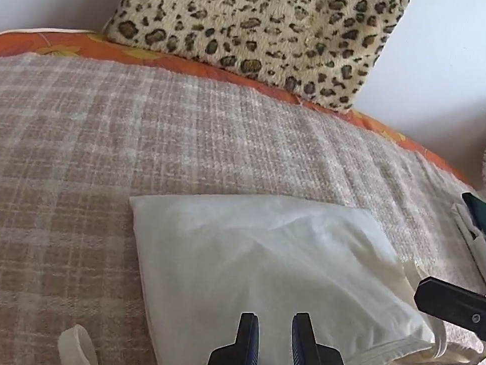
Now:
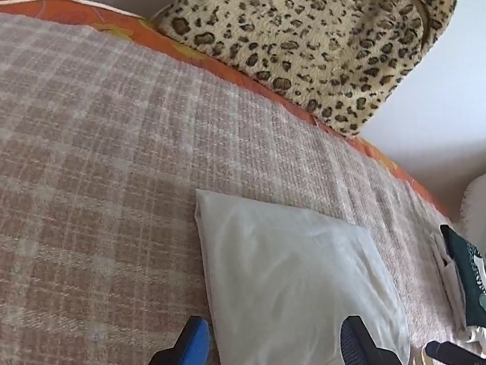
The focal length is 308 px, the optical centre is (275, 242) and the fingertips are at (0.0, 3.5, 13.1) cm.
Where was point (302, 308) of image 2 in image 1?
[268, 309]
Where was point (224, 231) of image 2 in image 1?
[159, 236]
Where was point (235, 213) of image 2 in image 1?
[173, 214]
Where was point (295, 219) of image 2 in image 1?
[261, 208]
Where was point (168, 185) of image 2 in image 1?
[103, 199]
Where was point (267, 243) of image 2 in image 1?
[219, 241]
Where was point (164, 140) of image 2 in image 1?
[102, 150]
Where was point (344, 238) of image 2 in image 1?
[331, 223]
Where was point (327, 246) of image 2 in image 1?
[304, 234]
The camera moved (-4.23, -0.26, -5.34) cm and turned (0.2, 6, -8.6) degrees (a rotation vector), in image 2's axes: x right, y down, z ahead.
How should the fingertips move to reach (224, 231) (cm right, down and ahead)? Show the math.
In image 1: (159, 236)
Lens distortion: small
Corrected for the turn = (159, 236) rotated by (-0.2, -6, 8.6) degrees = (123, 216)
Parallax in x = 123 - 224 = -101 px
Pixels from centre = 123 - 275 = -152 px
Depth = (focal length * move right - pixels from centre * move ahead) / parallax = (308 * (-4.23) - (-152) * (-5.34)) / (-101) = (-1302.84 - 811.68) / (-101) = -2114.52 / (-101) = 20.9 cm
Right of the camera = (x - centre x) * depth / focal length = (224 - 275) * 20.9 / 308 = -3.5 cm
Down from the camera = (y - centre y) * depth / focal length = (231 - 242) * 20.9 / 308 = -0.7 cm
From the fingertips = (right, down, depth) - fingertips = (-3.5, -0.7, 20.9) - (0.0, 3.5, 13.1) = (-3.5, -4.2, 7.8) cm
Between the fingers? no
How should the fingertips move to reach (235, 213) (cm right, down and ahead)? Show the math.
In image 1: (173, 214)
Lens distortion: small
Corrected for the turn = (173, 214) rotated by (-0.2, -6, 8.6) degrees = (142, 196)
Parallax in x = 142 - 235 = -93 px
Pixels from centre = 142 - 275 = -133 px
Depth = (focal length * move right - pixels from centre * move ahead) / parallax = (308 * (-4.23) - (-133) * (-5.34)) / (-93) = (-1302.84 - 710.22) / (-93) = -2013.06 / (-93) = 21.6 cm
Right of the camera = (x - centre x) * depth / focal length = (235 - 275) * 21.6 / 308 = -2.8 cm
Down from the camera = (y - centre y) * depth / focal length = (213 - 242) * 21.6 / 308 = -2.0 cm
From the fingertips = (right, down, depth) - fingertips = (-2.8, -2.0, 21.6) - (0.0, 3.5, 13.1) = (-2.8, -5.5, 8.5) cm
Between the fingers? no
